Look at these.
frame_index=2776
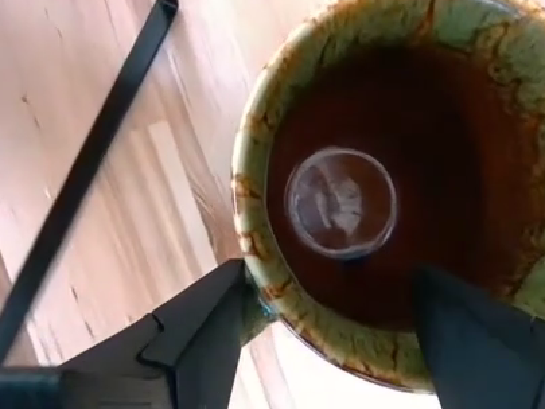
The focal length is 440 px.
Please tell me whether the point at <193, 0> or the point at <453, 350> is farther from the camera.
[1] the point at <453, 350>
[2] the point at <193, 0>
[2] the point at <193, 0>
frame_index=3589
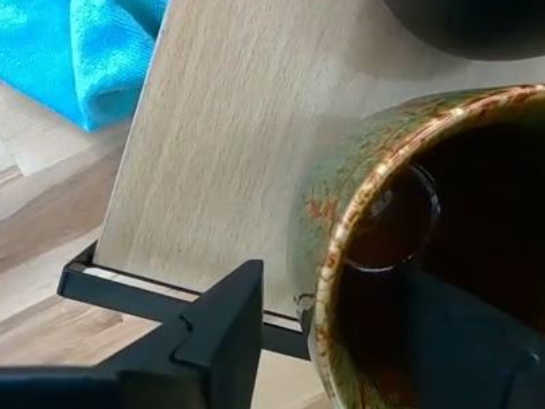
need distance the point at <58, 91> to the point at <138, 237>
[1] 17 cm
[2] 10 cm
[1] 17 cm
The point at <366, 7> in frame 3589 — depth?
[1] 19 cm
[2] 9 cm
[1] 19 cm
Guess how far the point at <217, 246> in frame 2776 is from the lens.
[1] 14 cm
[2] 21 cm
[2] 21 cm
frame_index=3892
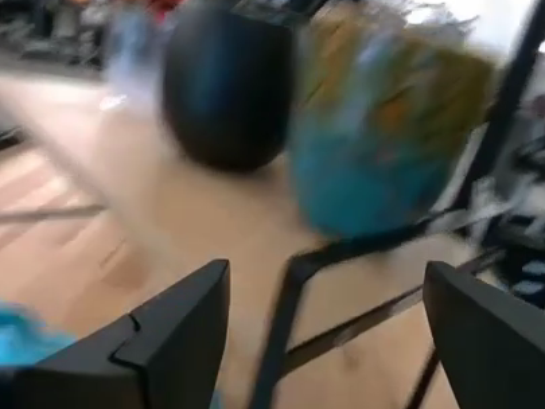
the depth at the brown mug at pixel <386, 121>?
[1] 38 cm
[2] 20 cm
[2] 20 cm
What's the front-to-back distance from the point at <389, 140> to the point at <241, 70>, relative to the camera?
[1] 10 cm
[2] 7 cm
[2] 7 cm
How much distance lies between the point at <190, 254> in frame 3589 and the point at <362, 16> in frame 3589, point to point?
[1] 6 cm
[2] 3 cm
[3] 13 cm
[3] 13 cm
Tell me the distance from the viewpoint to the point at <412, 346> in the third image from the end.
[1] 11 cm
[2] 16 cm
[1] 11 cm
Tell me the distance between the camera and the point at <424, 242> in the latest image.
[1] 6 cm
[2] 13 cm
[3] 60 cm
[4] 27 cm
[4] 27 cm
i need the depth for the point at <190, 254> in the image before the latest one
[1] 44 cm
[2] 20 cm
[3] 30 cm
[2] 20 cm
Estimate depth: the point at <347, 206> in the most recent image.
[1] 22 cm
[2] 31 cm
[1] 22 cm
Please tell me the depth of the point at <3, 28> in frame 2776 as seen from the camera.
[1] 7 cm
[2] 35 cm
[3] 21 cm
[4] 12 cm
[3] 21 cm
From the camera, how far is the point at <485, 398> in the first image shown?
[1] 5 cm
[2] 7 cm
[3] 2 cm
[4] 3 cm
[2] 7 cm
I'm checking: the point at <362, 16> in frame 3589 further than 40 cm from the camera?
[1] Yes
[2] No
[2] No
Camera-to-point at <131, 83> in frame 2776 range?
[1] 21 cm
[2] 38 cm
[1] 21 cm
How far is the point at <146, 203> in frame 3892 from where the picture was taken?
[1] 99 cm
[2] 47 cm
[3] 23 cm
[3] 23 cm
